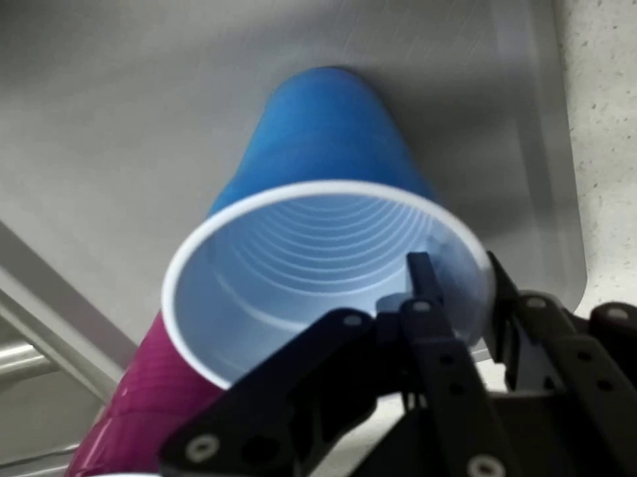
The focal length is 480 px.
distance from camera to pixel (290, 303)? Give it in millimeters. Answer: approximately 194 mm
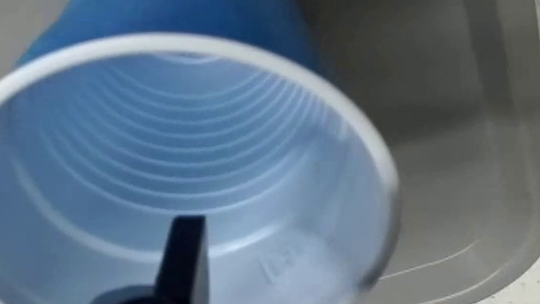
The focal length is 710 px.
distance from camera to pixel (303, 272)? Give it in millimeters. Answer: approximately 178 mm
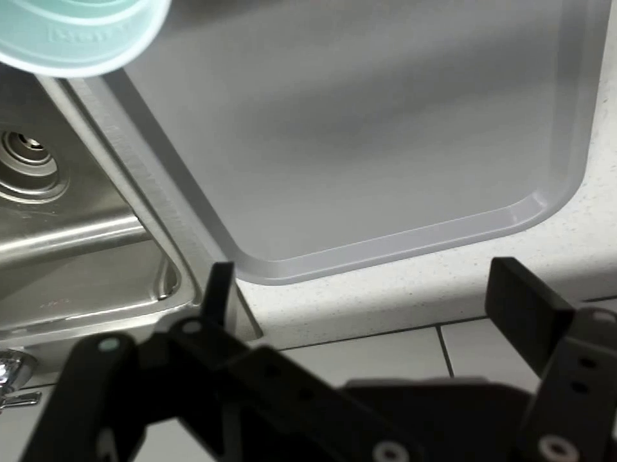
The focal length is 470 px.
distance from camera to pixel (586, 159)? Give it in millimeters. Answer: approximately 359 mm
